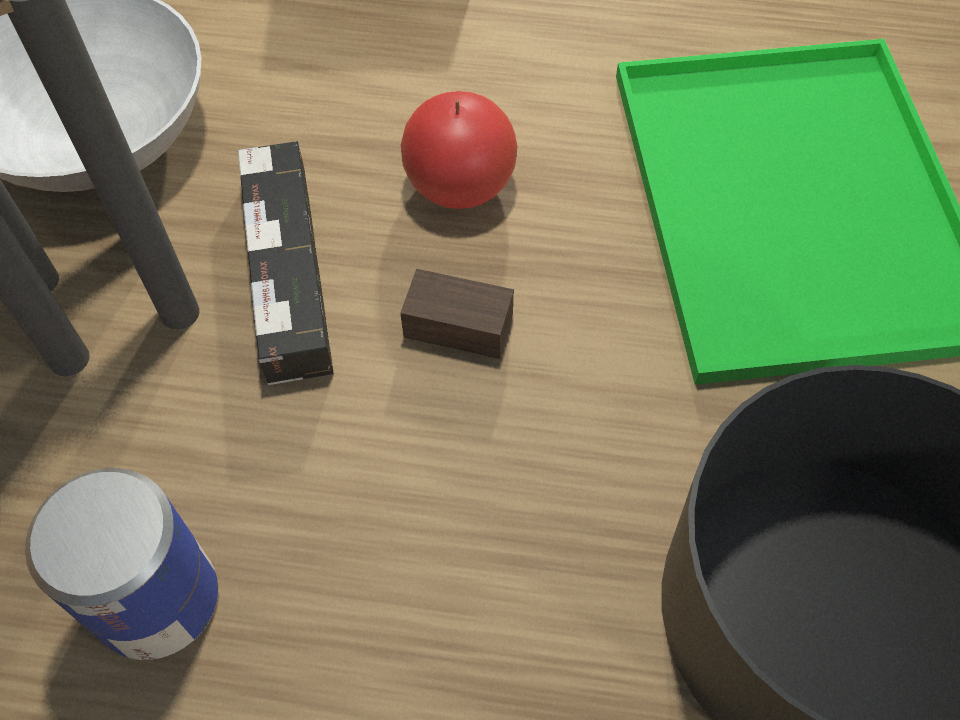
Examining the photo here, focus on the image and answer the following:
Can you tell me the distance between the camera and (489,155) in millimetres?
708

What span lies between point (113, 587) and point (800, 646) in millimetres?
378

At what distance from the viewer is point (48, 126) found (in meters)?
0.80

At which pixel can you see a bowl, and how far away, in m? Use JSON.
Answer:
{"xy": [132, 76], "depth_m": 0.821}

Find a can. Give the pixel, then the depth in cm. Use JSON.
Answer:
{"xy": [122, 563], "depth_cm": 51.2}

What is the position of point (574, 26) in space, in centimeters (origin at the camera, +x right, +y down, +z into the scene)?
(7.9, -27.8, 86.2)

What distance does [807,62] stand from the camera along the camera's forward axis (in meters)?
0.83

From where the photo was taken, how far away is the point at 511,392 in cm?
68.5

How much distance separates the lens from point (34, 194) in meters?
0.77

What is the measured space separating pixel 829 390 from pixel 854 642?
148mm

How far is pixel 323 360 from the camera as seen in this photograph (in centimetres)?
67.5

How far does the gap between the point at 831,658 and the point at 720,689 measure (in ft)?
0.31

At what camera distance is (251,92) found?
826 millimetres

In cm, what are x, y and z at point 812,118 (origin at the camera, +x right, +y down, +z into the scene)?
(25.8, -18.8, 80.3)

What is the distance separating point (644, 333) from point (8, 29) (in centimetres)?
53.6

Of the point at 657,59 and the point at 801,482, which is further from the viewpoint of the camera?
the point at 657,59

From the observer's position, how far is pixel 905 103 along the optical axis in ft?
2.61

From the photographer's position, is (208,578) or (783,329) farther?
(783,329)

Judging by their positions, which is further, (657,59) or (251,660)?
(657,59)
